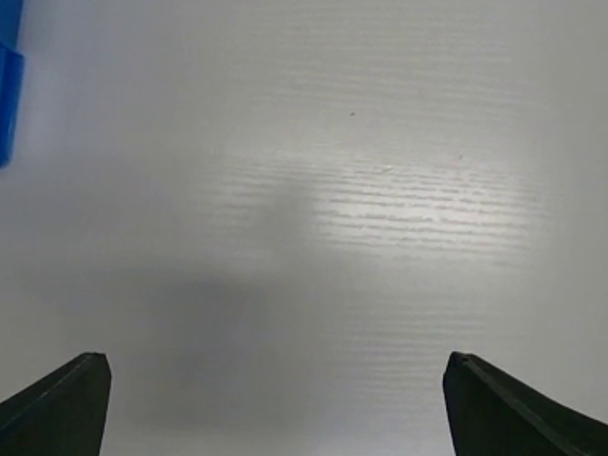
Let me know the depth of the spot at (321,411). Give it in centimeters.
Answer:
31.0 cm
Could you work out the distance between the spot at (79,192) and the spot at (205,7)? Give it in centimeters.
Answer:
10.5 cm
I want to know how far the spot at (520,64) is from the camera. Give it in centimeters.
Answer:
30.8 cm
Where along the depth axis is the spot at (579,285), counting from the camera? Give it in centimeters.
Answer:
31.2 cm
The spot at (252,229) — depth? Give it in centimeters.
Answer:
30.7 cm
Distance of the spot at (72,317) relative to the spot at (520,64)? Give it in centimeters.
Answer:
24.4 cm
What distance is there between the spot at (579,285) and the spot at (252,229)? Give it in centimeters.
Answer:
16.0 cm
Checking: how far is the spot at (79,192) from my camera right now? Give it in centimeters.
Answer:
30.4 cm
